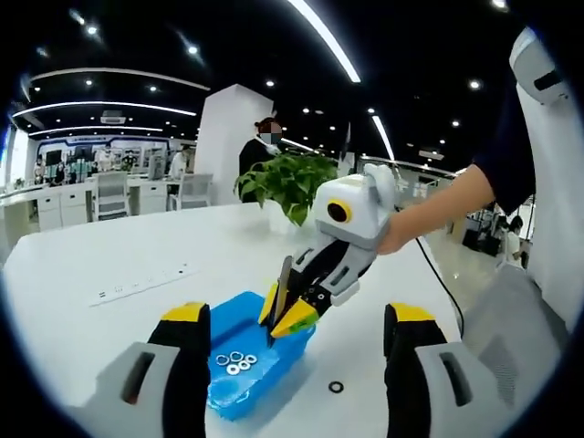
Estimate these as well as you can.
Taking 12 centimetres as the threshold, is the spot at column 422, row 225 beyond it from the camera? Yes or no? Yes
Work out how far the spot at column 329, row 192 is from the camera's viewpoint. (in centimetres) 18.4 centimetres
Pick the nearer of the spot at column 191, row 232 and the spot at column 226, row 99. The spot at column 191, row 232
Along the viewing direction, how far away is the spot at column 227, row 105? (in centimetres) 276.1 centimetres
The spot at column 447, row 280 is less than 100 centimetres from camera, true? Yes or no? No
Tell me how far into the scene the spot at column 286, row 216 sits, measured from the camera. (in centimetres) 71.4 centimetres
